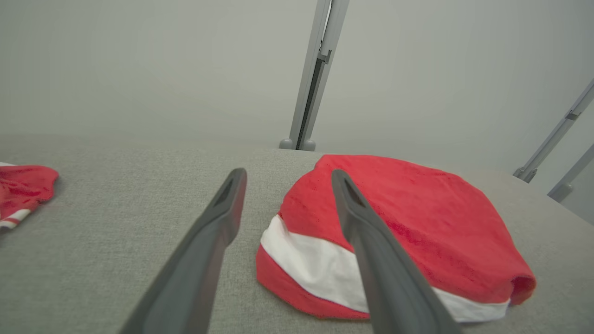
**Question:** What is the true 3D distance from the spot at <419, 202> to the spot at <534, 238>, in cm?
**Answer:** 23.6 centimetres.

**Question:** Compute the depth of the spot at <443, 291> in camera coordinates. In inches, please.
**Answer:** 6.1 inches.

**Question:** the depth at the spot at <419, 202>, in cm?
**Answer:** 21.3 centimetres.

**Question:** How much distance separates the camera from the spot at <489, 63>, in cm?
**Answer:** 65.9 centimetres.

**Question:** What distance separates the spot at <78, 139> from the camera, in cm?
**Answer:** 30.4 centimetres.

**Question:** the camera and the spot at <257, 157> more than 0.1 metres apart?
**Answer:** Yes.

